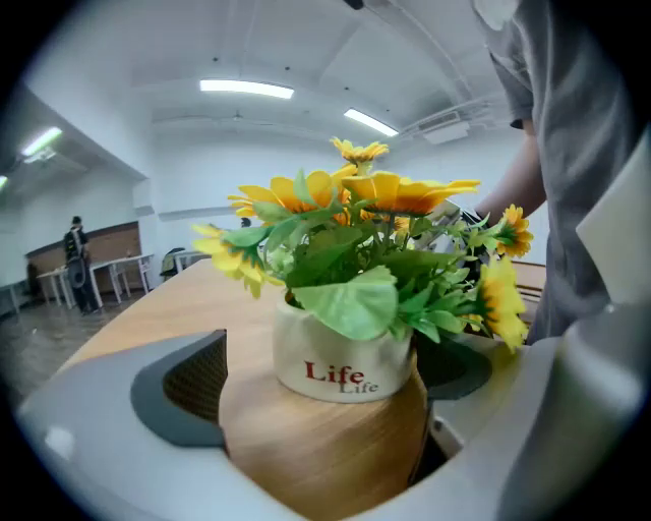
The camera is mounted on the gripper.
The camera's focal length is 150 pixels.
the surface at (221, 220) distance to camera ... 263.9 cm
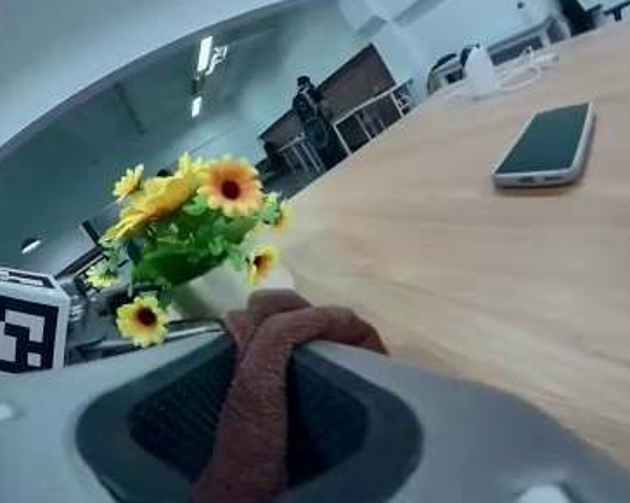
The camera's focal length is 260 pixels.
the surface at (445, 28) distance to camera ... 219.6 cm
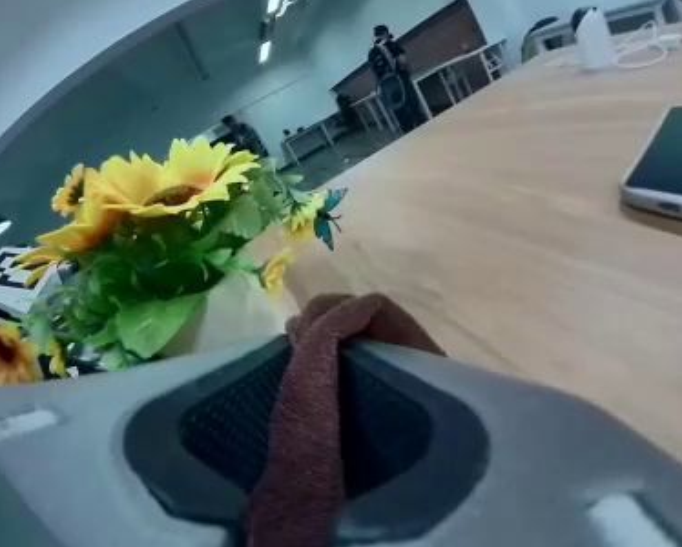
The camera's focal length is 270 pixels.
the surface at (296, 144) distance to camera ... 474.9 cm
